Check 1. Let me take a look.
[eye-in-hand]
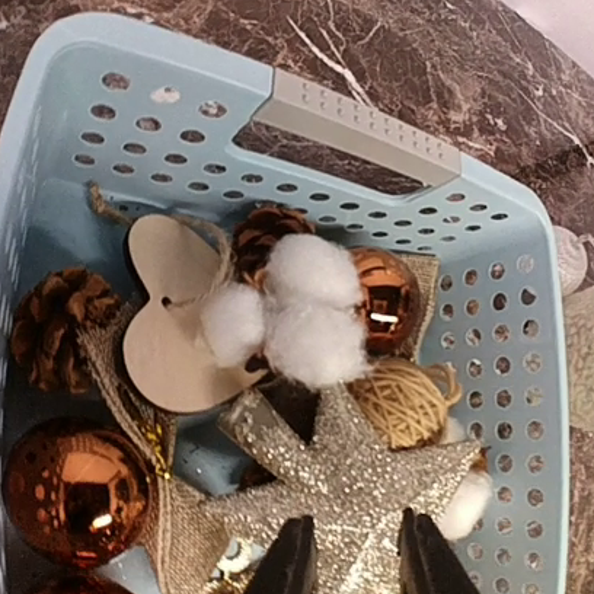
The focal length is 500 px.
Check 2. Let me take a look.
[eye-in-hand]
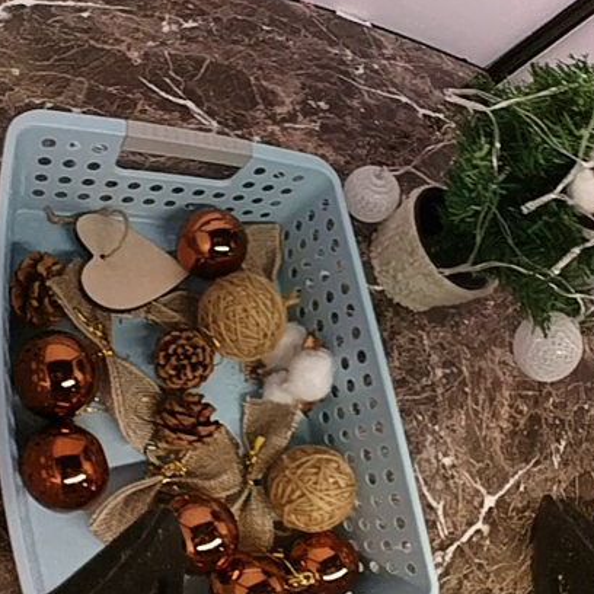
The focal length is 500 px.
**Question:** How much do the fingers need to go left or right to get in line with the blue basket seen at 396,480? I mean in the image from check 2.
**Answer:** right by 26 mm

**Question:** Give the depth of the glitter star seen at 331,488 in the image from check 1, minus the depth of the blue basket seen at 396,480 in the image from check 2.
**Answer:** -116 mm

